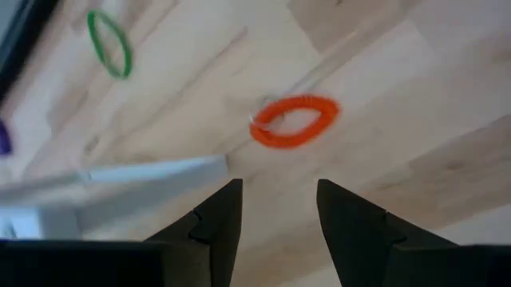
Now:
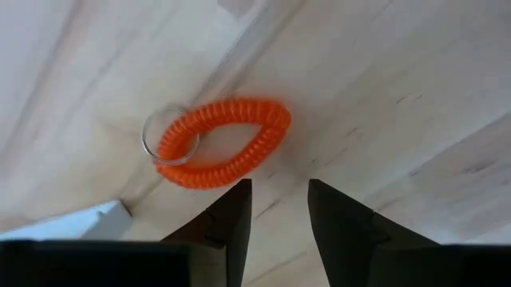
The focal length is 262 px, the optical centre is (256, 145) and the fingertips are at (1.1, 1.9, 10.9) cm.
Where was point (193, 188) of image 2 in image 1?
[270, 147]
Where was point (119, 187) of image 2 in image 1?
[225, 140]
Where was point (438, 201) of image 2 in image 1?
[429, 188]
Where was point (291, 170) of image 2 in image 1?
[332, 145]
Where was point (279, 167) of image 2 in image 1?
[325, 143]
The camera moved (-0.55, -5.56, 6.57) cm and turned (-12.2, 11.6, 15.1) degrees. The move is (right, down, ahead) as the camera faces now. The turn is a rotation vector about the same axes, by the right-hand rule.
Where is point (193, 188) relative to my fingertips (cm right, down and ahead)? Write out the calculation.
Match in image 1: (270, 147)
Lens distortion: small
Corrected for the turn = (270, 147) rotated by (12.2, -11.6, -15.1) degrees = (209, 94)
Parallax in y = 94 - 188 = -94 px
Pixels from centre = 94 - 145 = -51 px
Depth = (focal length * move down - pixels from centre * move ahead) / parallax = (262 * (-5.56) - (-51) * 6.57) / (-94) = (-1456.72 - (-335.07)) / (-94) = -1121.65 / (-94) = 11.9 cm
Right of the camera = (x - centre x) * depth / focal length = (193 - 256) * 11.9 / 262 = -2.9 cm
Down from the camera = (y - centre y) * depth / focal length = (188 - 145) * 11.9 / 262 = 2.0 cm
From the fingertips = (right, down, depth) - fingertips = (-2.9, 2.0, 11.9) - (1.1, 1.9, 10.9) = (-4.0, 0.1, 1.0) cm
Between the fingers? maybe
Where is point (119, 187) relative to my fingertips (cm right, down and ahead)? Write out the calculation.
Match in image 1: (225, 140)
Lens distortion: small
Corrected for the turn = (225, 140) rotated by (12.2, -11.6, -15.1) degrees = (160, 98)
Parallax in y = 98 - 187 = -89 px
Pixels from centre = 98 - 145 = -47 px
Depth = (focal length * move down - pixels from centre * move ahead) / parallax = (262 * (-5.56) - (-47) * 6.57) / (-89) = (-1456.72 - (-308.79)) / (-89) = -1147.93 / (-89) = 12.9 cm
Right of the camera = (x - centre x) * depth / focal length = (119 - 256) * 12.9 / 262 = -6.7 cm
Down from the camera = (y - centre y) * depth / focal length = (187 - 145) * 12.9 / 262 = 2.1 cm
From the fingertips = (right, down, depth) - fingertips = (-6.7, 2.1, 12.9) - (1.1, 1.9, 10.9) = (-7.8, 0.2, 2.0) cm
Between the fingers? no
